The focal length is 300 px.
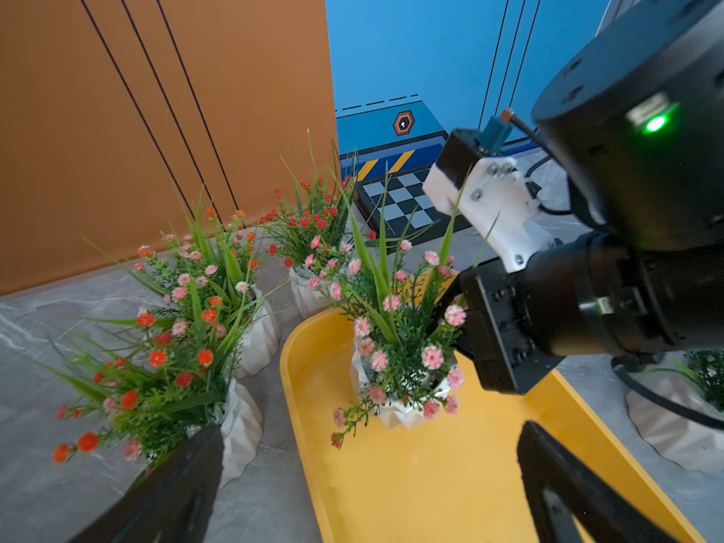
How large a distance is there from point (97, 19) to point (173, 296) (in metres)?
0.339

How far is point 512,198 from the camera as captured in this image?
0.593 feet

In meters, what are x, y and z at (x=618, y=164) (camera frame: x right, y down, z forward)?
(0.075, -0.029, 0.085)

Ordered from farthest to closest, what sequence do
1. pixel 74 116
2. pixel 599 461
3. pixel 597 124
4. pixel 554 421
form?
pixel 74 116
pixel 554 421
pixel 599 461
pixel 597 124

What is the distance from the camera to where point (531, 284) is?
0.160 m

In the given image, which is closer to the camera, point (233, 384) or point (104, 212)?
point (233, 384)

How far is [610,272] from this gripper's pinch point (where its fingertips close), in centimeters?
12.0

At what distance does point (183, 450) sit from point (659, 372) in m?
0.425

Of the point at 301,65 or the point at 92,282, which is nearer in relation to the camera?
the point at 301,65

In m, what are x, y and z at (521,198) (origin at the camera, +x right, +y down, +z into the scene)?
(0.096, -0.041, 0.178)

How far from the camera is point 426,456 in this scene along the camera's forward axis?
0.318 meters

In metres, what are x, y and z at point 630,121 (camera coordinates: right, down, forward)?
(0.071, -0.037, 0.077)

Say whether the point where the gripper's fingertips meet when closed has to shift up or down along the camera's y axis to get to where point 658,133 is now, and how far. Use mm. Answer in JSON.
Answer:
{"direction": "up", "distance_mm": 83}

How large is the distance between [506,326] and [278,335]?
0.313m

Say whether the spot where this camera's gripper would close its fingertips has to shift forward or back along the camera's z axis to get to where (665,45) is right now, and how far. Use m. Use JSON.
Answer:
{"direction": "back", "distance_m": 0.027}

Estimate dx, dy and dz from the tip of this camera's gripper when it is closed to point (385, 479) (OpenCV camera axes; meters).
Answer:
(0.021, 0.147, 0.212)

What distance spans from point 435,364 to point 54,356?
0.506 meters

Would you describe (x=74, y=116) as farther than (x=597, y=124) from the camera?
Yes

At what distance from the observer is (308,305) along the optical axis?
0.402 metres

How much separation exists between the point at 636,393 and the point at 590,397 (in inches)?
1.71

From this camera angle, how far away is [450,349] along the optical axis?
7.31 inches

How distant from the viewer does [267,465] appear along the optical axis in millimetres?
324

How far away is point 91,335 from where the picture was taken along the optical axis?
0.430m

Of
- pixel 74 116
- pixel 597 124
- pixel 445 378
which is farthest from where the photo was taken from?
pixel 74 116

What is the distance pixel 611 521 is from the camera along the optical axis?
0.200 ft

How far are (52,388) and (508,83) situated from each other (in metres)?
0.869

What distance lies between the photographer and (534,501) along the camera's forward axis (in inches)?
3.47
